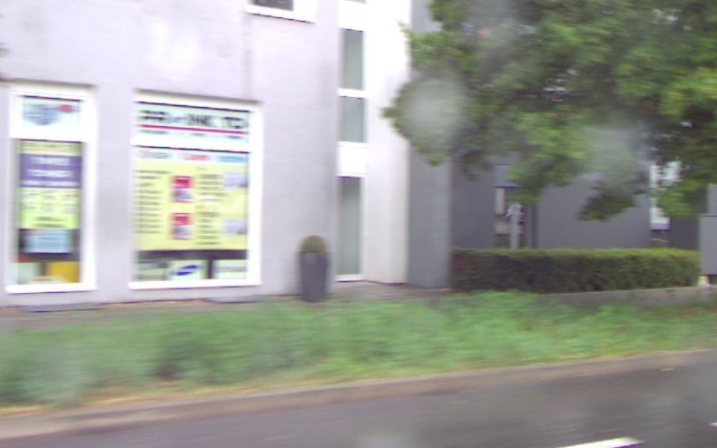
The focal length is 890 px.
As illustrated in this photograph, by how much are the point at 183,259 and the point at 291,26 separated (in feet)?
13.6

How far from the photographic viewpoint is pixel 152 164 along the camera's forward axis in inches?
526

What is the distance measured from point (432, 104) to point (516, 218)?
30.8 feet

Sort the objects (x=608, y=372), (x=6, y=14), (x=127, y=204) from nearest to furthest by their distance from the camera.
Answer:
(x=608, y=372), (x=6, y=14), (x=127, y=204)

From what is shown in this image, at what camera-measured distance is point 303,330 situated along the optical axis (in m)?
7.59

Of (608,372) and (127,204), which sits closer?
(608,372)

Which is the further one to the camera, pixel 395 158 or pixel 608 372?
pixel 395 158

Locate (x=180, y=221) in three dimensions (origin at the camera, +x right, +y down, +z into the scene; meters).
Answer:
(-2.79, -0.03, 13.75)

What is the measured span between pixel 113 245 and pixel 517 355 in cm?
689

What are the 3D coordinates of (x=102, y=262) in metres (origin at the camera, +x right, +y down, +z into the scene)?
(-3.74, 0.55, 12.68)

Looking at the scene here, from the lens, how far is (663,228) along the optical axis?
21217 millimetres

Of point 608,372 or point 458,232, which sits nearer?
point 608,372

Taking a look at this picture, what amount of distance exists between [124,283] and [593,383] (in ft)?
23.9

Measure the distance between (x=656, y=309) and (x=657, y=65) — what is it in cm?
314

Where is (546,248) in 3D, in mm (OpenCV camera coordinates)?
(3351, 423, 17185)

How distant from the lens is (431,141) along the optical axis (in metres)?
12.1

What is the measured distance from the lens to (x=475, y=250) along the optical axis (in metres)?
16.3

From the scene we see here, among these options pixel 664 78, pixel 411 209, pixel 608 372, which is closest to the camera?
pixel 608 372

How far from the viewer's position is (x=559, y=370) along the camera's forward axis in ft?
26.6

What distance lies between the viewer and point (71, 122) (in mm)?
12421

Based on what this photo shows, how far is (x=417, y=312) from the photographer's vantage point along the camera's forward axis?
8657 millimetres

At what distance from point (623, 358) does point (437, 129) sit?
166 inches

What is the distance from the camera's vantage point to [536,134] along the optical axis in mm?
10614
